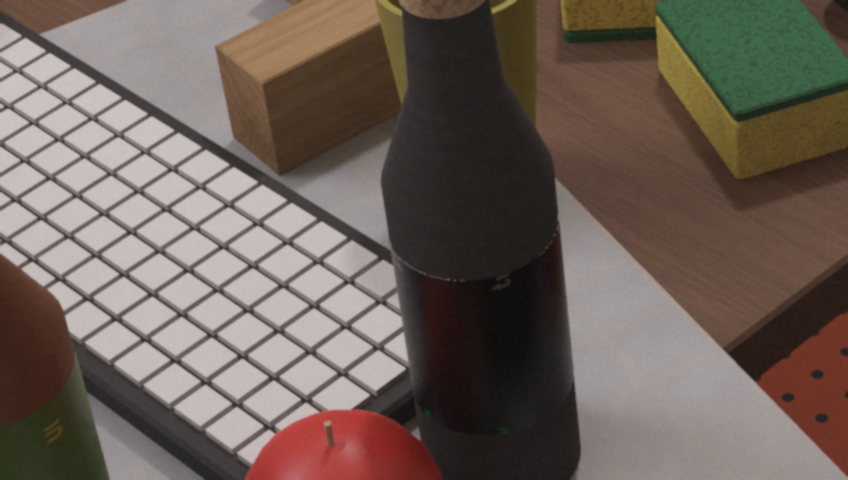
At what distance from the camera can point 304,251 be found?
3.357 ft

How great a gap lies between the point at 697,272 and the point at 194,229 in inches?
8.31

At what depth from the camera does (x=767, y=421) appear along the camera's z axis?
941 millimetres

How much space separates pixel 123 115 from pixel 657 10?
0.241 metres

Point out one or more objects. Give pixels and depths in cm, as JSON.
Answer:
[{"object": "block", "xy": [307, 81], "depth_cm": 106.7}]

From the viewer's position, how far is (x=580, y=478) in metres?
0.930

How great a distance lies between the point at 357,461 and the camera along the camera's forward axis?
0.856 meters

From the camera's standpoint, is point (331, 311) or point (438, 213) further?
point (331, 311)

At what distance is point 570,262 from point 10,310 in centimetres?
27.6

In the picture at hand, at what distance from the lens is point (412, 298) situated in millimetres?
867

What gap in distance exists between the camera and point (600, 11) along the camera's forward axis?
1124 mm

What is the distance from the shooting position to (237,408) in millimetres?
954

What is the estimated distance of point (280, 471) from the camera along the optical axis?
860 mm

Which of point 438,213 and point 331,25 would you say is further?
point 331,25

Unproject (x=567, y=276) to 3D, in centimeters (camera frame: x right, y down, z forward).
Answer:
(5.9, 1.5, 101.6)

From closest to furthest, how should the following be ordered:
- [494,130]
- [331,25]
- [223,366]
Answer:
[494,130] < [223,366] < [331,25]

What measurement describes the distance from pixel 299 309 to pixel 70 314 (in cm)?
9.4

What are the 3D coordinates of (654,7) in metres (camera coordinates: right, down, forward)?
(0.104, -0.105, 1.121)
